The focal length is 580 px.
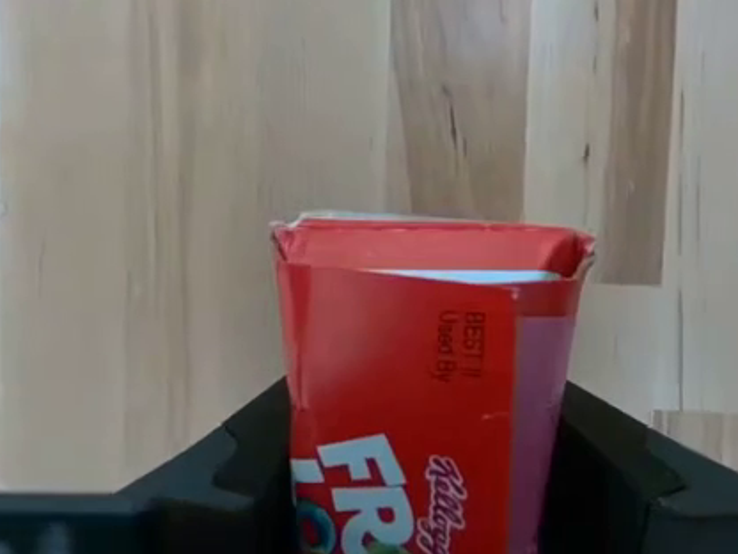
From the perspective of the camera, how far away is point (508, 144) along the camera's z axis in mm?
183

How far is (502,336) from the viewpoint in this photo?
0.061 meters

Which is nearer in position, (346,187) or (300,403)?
(300,403)

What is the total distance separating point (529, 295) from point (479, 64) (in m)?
0.140

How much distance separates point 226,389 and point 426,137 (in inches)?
4.22

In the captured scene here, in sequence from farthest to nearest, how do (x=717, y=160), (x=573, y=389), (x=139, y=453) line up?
(x=139, y=453) > (x=717, y=160) > (x=573, y=389)

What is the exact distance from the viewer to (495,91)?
0.598 feet

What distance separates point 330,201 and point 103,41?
3.70 inches

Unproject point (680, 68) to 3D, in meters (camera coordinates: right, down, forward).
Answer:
(0.097, -0.065, 0.177)

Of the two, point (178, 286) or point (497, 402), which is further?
point (178, 286)

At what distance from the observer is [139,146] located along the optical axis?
0.635ft

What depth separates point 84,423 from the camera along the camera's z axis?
0.659 feet

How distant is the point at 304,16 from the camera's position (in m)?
0.186

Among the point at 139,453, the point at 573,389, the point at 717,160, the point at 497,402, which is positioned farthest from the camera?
the point at 139,453

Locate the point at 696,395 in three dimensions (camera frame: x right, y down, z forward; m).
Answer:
(0.105, 0.038, 0.182)

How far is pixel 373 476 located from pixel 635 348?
146 mm

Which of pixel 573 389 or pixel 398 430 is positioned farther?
pixel 573 389

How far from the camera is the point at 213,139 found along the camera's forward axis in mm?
191

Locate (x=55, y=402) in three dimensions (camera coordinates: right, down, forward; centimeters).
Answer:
(-11.0, 4.4, 20.1)

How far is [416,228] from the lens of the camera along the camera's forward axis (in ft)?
0.217

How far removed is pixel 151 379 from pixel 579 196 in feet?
0.508

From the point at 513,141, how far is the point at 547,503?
129 mm

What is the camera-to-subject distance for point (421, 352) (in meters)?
0.062
